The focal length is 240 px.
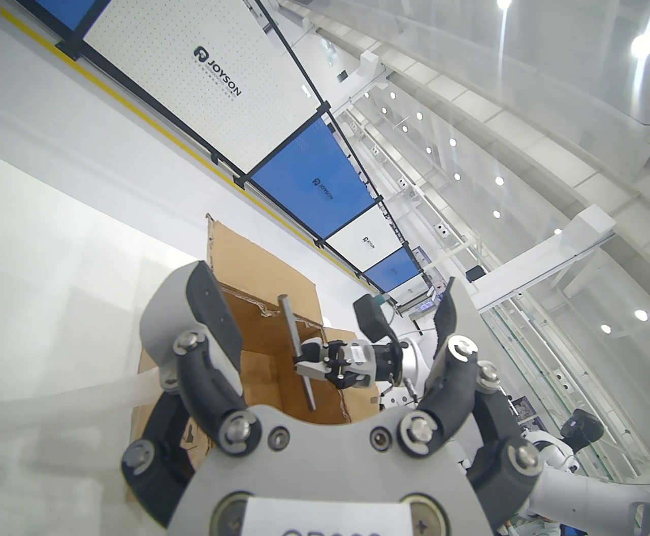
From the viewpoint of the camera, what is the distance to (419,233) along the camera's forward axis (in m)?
6.36

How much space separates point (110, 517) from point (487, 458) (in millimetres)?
405

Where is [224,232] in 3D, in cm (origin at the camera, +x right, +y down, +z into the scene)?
(-18.3, -6.2, 41.7)

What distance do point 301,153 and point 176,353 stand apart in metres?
2.52

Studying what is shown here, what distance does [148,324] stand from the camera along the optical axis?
0.08m

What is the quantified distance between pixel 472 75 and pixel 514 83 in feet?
3.02

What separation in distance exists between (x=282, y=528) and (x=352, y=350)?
34.3 centimetres

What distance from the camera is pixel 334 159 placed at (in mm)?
2468

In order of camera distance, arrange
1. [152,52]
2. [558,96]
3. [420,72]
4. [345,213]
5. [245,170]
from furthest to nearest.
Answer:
[420,72] → [558,96] → [345,213] → [245,170] → [152,52]

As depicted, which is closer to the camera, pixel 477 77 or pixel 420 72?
pixel 477 77

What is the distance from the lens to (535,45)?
130.70 inches

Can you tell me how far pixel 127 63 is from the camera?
147.6 cm

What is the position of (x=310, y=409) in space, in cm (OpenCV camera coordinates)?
(-4.2, 29.2, 49.4)

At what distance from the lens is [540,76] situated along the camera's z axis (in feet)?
11.82

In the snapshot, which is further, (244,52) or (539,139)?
(539,139)

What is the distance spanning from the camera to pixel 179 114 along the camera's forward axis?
178.9cm

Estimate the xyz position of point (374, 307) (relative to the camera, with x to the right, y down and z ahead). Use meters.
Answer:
(0.058, 0.053, 0.322)

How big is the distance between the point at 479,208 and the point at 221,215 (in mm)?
6257

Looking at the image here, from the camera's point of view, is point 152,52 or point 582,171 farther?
point 582,171

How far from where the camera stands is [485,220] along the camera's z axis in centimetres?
591.3

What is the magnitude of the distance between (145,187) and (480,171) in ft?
20.85

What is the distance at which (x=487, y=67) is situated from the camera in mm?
4243

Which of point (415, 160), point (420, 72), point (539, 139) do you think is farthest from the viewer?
point (415, 160)
